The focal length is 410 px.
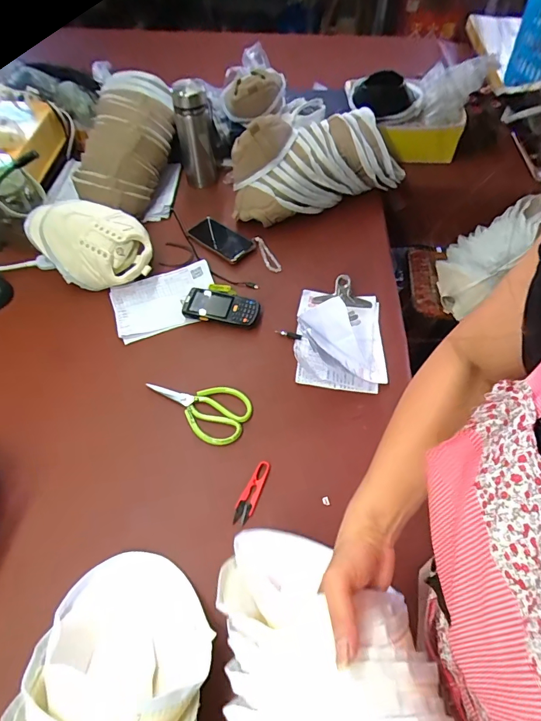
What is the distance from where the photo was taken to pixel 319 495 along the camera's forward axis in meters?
0.622

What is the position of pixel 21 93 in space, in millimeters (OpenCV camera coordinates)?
(-664, -710, 1080)

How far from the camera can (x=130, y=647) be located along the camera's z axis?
47.3 cm

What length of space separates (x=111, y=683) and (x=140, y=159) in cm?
96.4

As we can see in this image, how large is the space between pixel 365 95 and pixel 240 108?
27.9cm

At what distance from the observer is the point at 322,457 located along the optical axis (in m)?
0.653

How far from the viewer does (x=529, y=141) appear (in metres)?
0.980

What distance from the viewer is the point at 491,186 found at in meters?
1.132

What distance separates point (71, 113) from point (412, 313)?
1.073m

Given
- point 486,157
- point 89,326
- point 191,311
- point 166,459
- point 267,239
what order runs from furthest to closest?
point 486,157 > point 89,326 > point 267,239 > point 191,311 > point 166,459

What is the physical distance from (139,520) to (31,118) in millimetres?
1077

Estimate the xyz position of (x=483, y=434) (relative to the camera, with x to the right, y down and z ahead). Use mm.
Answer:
(146, 51, 279)

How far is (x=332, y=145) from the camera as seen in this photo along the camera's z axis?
81.6cm

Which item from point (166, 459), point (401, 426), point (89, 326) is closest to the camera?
point (401, 426)

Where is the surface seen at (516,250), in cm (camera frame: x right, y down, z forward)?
(56.9, -25.4, 94.0)

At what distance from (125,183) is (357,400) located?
0.699m

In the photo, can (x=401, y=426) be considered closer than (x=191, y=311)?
Yes

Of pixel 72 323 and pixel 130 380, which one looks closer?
pixel 130 380

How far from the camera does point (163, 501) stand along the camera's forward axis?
639 millimetres

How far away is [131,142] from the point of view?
92.7 cm

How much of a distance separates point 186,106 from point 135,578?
906 millimetres

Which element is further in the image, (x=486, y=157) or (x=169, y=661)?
(x=486, y=157)

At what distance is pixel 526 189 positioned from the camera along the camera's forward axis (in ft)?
3.793
